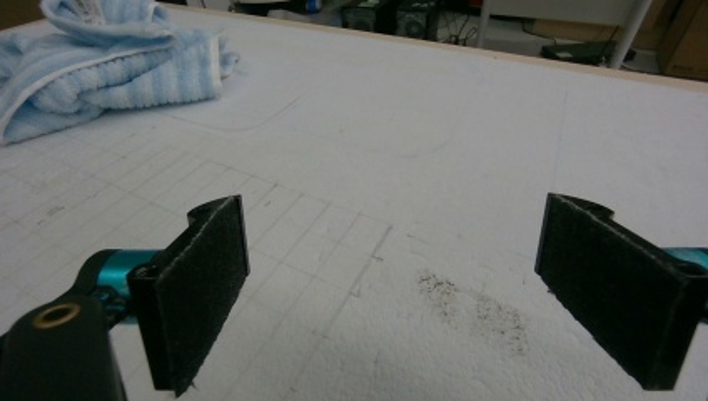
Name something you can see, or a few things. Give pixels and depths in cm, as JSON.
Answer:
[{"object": "towel", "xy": [102, 69], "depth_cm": 27.9}]

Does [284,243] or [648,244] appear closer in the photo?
[648,244]

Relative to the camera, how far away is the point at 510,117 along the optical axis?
0.278m

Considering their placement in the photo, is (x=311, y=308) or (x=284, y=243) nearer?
(x=311, y=308)

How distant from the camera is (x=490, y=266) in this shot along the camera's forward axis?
0.579 ft

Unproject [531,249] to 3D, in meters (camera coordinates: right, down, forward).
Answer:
(0.091, 0.025, 0.184)

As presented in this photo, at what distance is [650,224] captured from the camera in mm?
193

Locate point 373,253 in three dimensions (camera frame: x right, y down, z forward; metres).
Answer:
(0.010, 0.027, 0.185)

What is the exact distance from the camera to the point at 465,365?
14.2 cm

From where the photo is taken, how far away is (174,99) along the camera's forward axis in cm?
30.5

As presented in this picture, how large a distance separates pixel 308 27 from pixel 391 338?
0.414 m

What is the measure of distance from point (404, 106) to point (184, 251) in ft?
0.833

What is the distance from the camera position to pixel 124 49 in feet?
0.950

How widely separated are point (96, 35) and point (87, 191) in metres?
0.142

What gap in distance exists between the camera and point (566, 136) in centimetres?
25.8

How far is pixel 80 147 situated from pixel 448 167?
26.4cm

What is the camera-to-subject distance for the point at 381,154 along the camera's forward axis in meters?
0.248

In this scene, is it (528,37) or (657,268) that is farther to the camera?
(528,37)
